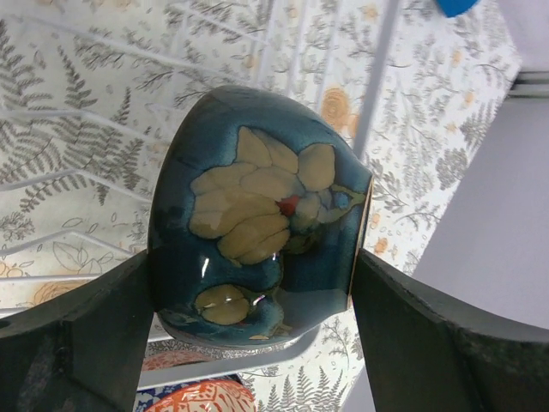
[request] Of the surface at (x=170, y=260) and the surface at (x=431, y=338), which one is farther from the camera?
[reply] surface at (x=170, y=260)
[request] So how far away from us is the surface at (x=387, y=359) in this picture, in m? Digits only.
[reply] 0.105
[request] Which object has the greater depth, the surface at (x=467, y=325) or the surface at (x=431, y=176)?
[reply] surface at (x=431, y=176)
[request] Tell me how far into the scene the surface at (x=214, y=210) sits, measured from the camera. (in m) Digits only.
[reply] 0.117
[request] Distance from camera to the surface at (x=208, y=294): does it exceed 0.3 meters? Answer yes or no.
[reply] no
